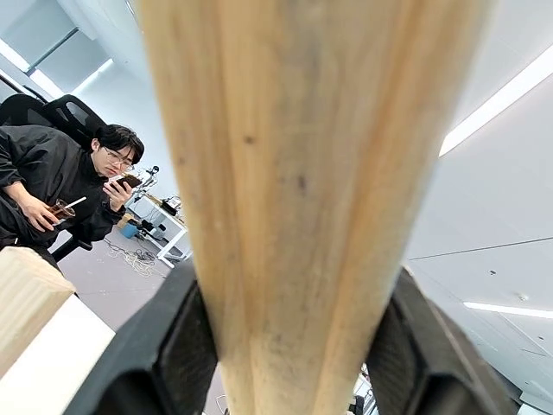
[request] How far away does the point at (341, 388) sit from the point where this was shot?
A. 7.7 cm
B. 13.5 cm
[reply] A
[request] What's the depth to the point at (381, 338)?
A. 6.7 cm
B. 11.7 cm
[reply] A
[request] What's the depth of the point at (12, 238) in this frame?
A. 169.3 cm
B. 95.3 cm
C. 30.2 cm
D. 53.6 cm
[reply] B
